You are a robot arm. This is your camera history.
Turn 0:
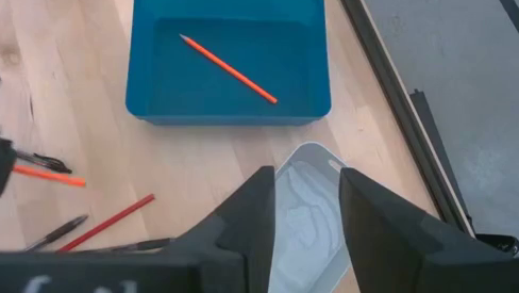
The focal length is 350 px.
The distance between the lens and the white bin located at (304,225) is forty-seven centimetres.
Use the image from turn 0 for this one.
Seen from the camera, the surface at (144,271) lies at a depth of four centimetres.
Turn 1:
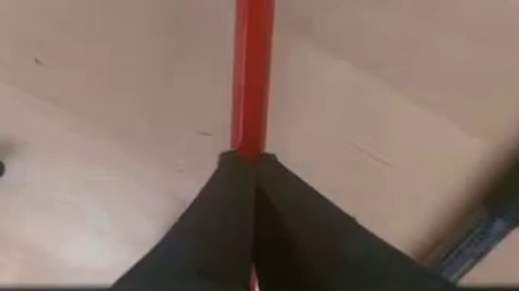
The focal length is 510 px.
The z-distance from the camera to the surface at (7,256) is sixteen centimetres.
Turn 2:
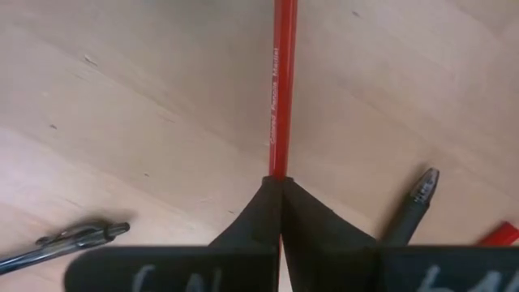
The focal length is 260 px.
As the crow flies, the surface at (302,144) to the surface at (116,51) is nine centimetres.
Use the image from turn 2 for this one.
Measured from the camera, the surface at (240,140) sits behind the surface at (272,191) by four centimetres.
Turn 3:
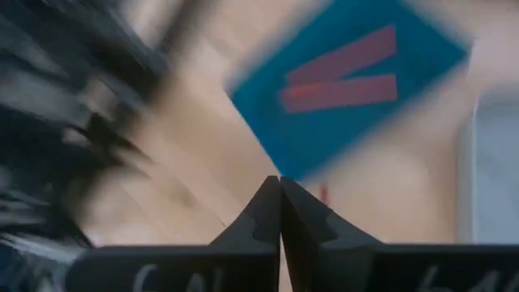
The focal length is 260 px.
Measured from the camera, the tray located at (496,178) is thirty-one centimetres away.
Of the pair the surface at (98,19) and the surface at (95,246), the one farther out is the surface at (95,246).
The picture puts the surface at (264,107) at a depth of forty-four centimetres.
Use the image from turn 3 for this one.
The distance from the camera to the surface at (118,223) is fifty-four centimetres.
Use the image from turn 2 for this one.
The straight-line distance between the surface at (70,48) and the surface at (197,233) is eleven centimetres.
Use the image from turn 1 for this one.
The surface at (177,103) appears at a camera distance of thirteen centimetres.
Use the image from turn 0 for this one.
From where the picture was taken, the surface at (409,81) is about one hundred forty-nine centimetres away.
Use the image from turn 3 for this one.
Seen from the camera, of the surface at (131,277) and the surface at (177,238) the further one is the surface at (177,238).
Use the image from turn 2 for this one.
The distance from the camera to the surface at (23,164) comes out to fourteen centimetres.
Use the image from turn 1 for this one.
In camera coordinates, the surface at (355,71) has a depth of thirteen centimetres.
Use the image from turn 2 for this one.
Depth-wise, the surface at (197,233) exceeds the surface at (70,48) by four centimetres.
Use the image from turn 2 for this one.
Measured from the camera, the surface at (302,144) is twelve centimetres away.
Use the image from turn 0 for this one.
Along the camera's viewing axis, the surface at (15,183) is forty-five centimetres out.
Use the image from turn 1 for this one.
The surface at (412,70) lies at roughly thirteen centimetres from the camera.
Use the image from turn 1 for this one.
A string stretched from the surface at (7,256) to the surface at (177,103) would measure eight centimetres.
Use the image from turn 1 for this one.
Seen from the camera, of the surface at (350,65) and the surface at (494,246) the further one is the surface at (494,246).
